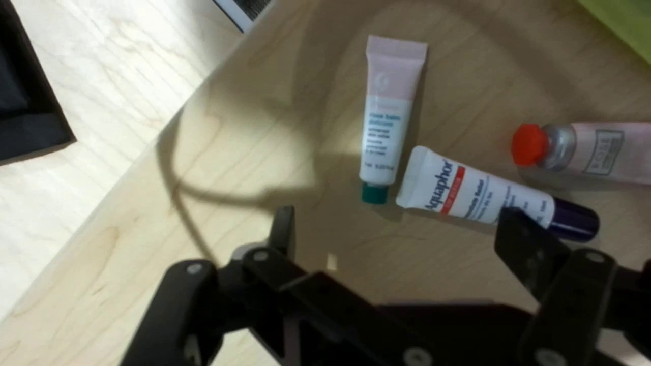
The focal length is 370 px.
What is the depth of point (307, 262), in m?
0.188
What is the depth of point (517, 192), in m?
0.157
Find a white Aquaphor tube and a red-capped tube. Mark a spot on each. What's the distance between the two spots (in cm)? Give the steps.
White Aquaphor tube: pixel (477, 190), depth ~ 15.7 cm
Red-capped tube: pixel (604, 153), depth ~ 15.2 cm
Difference across the image ~ 5.2 cm
Depth difference = 15.7 - 15.2 = 0.5 cm
Straight-line distance = sqrt(difference across the image**2 + depth difference**2) = sqrt(5.2**2 + 0.5**2) = 5.2 cm
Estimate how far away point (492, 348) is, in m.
0.082
